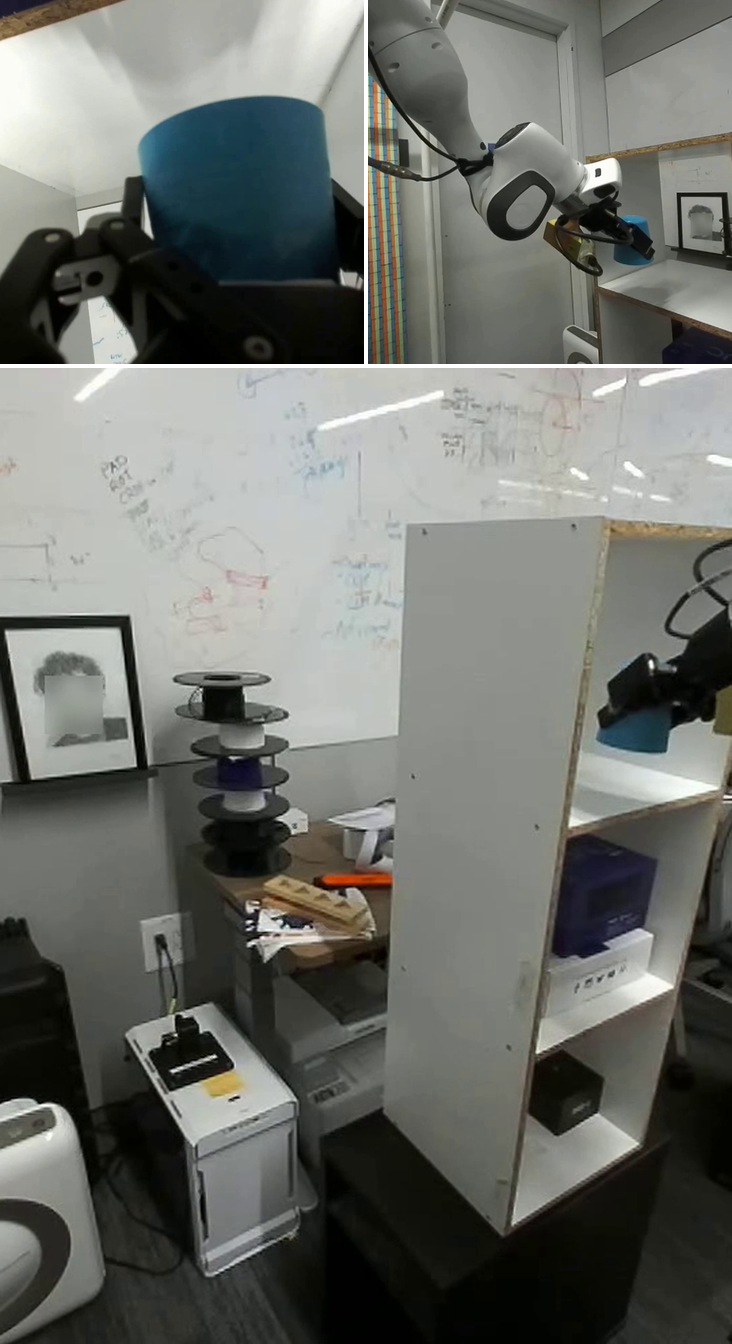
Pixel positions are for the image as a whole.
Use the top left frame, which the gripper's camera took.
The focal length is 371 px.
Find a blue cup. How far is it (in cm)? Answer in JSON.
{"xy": [241, 167], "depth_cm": 12.0}
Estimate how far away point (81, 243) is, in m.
0.114
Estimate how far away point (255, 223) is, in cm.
11.8
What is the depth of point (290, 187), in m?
0.121
